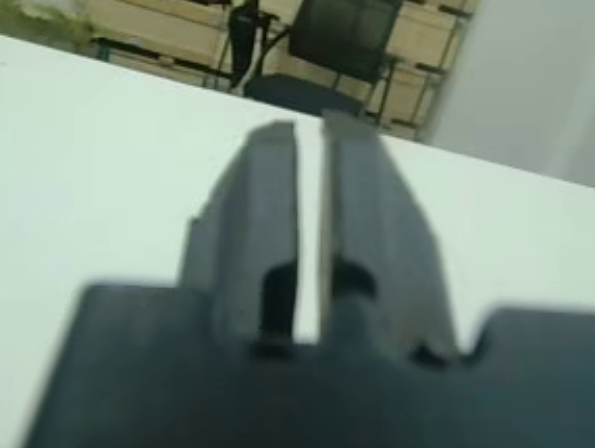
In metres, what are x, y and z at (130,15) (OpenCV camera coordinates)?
(-0.657, -0.817, 2.367)

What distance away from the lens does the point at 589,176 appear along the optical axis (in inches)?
108.04

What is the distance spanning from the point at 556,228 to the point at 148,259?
1.307ft

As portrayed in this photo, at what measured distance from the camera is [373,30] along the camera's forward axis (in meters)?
2.274

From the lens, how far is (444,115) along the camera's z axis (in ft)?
8.627

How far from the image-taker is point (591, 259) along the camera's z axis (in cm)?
50.9

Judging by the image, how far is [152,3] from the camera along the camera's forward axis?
92.81 inches

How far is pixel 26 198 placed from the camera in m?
0.339

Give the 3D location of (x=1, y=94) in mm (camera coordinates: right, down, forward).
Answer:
(-233, -102, 479)

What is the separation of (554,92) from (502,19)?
39.9 centimetres

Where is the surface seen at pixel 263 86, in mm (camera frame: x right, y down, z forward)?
(-124, -496, 2185)

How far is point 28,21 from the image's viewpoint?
2.095 meters

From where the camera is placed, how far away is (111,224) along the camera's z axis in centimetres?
33.9

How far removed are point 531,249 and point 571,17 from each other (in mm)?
2378

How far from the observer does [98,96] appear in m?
0.544
